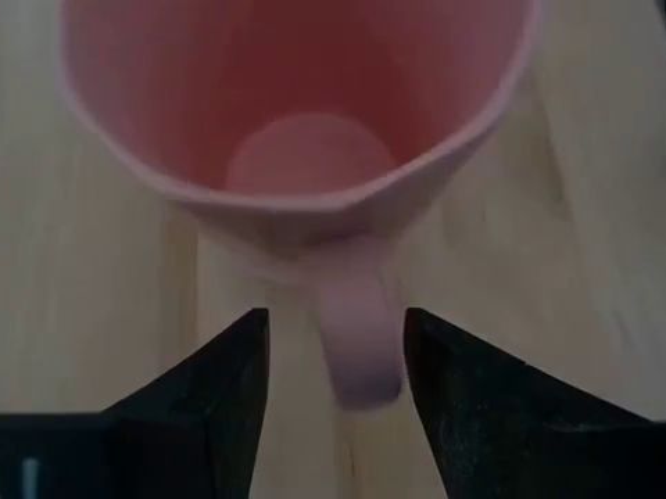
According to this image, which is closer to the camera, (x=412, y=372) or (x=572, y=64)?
(x=412, y=372)

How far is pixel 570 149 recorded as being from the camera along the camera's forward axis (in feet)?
0.608

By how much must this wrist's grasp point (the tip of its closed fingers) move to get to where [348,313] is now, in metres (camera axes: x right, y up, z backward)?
(0.000, 0.008, 0.027)

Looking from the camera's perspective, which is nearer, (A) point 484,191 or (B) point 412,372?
(B) point 412,372

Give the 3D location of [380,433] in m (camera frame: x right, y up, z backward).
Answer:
(0.016, -0.062, -0.152)

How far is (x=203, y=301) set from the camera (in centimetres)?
16.5

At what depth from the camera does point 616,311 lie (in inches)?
6.53

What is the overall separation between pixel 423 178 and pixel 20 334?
6.52 inches

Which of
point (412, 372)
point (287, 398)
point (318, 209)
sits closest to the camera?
point (318, 209)

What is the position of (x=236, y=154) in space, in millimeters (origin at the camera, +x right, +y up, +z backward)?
(-36, 35, -166)

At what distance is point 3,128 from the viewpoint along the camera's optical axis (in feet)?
0.618

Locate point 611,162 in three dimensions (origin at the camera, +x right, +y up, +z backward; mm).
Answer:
(109, 34, -184)

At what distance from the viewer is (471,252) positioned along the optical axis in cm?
17.2

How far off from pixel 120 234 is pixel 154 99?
0.078 meters

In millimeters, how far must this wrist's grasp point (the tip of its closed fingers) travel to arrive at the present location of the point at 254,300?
64

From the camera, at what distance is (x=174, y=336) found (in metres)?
0.161

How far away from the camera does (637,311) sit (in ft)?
0.545

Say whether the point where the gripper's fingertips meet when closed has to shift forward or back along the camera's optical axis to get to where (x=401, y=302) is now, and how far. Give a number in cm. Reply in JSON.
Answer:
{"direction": "forward", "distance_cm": 5.6}

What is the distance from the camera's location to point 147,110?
0.111m

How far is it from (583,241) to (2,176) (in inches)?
9.29

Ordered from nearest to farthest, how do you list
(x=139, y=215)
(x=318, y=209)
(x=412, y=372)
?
(x=318, y=209) → (x=412, y=372) → (x=139, y=215)

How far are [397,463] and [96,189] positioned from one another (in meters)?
0.156

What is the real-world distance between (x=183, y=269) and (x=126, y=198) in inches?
1.58

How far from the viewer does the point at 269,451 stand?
0.150 metres

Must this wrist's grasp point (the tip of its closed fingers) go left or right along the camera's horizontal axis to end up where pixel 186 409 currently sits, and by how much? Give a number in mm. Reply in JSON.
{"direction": "left", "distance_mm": 22}

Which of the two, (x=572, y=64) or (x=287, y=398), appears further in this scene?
(x=572, y=64)

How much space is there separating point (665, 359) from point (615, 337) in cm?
1.7
